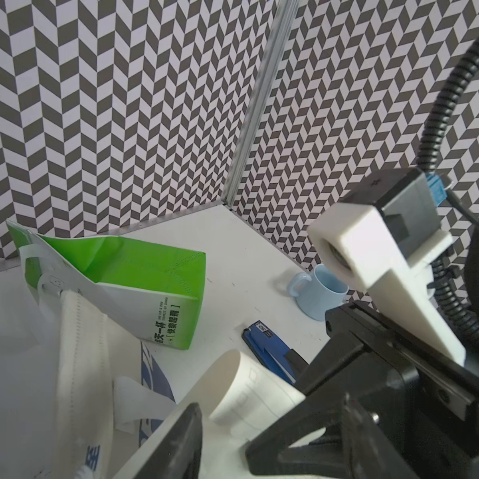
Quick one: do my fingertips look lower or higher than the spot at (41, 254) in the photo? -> Lower
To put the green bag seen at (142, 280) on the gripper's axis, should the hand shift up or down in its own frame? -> Down
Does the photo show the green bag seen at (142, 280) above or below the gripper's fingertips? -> Above
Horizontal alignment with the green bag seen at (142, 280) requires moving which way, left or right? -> Left
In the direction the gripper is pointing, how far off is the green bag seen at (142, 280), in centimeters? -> 25.6 cm
